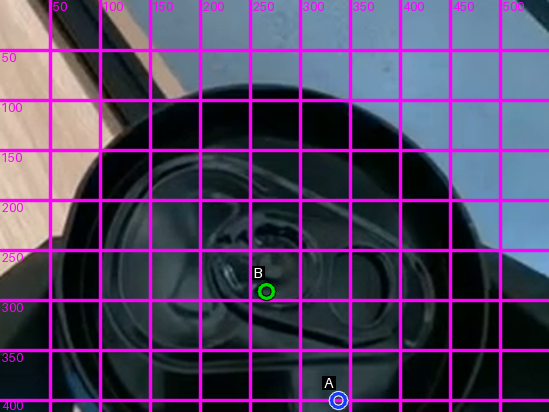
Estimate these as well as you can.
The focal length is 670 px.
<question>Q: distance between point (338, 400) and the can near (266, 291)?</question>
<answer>Approx. 1.6 cm</answer>
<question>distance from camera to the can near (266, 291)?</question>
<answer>Approx. 9.1 cm</answer>
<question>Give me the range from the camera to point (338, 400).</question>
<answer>Approx. 8.8 cm</answer>
